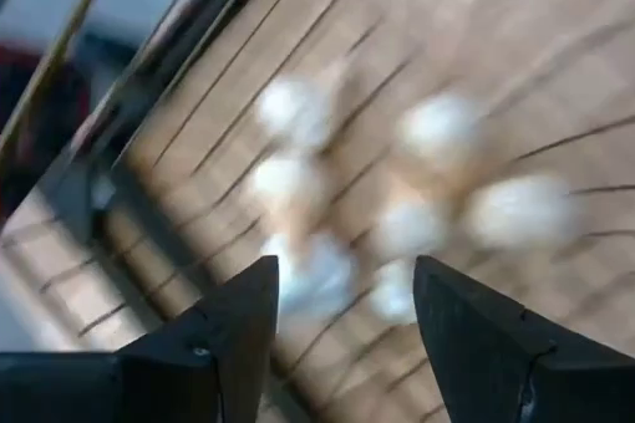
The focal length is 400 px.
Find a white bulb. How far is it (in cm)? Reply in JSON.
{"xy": [522, 210], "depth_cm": 20.7}
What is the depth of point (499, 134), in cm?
23.0
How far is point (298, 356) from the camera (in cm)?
29.6
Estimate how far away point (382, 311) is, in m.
0.268
